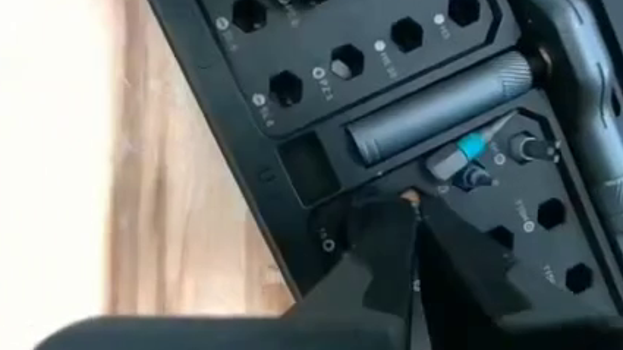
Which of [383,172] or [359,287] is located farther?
[383,172]

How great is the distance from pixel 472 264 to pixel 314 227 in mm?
50

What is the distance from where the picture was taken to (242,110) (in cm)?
11.4

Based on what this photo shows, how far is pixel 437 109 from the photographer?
0.364 feet

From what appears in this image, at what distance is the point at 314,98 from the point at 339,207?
27mm

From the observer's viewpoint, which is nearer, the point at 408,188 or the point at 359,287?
the point at 359,287

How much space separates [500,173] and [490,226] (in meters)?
0.01

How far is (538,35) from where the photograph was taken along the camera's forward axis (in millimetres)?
112

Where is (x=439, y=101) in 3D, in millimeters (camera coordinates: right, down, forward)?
(31, -18, 111)

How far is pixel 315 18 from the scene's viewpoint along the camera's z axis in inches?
4.47

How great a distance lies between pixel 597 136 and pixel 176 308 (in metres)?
0.12

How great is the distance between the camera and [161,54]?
13.0 cm

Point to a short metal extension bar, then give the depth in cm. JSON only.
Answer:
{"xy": [440, 120], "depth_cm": 11.1}

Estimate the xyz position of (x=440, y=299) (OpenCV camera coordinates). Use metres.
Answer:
(0.023, 0.022, 0.084)

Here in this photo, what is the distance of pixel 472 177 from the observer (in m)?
0.11

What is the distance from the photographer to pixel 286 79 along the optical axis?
0.382 feet

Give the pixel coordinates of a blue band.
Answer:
[469, 155]

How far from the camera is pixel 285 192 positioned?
115mm

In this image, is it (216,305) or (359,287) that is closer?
(359,287)
